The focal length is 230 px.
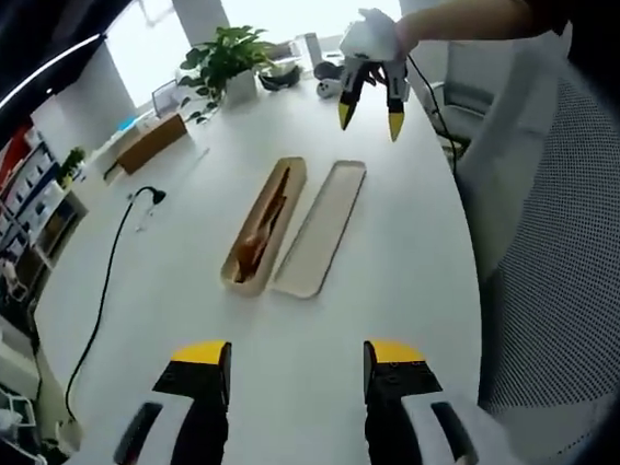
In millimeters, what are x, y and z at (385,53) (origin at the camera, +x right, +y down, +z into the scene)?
(96, -227, 216)

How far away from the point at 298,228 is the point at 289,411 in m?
0.22

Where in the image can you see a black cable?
(105, 283)

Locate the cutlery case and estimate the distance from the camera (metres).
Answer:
[265, 227], 0.306 metres

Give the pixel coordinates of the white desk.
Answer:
(291, 333)

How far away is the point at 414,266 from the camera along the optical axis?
0.24 m

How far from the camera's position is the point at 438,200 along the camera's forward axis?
29.0 cm

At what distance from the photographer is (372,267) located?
0.822 ft

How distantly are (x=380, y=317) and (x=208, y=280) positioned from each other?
220mm

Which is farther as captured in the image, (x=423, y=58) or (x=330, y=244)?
(x=423, y=58)

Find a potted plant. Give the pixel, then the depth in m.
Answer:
(229, 61), 0.694 m

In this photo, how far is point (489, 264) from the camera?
0.727ft

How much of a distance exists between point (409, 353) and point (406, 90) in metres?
0.34

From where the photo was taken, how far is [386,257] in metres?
0.25

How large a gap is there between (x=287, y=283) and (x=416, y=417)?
0.735 feet

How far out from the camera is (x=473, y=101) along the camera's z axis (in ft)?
3.49

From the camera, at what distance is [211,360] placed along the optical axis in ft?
0.28

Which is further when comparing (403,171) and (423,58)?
(423,58)

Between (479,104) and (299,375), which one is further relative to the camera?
(479,104)

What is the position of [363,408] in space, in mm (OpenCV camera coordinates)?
(48, 156, 159)

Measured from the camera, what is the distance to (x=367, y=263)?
256 millimetres
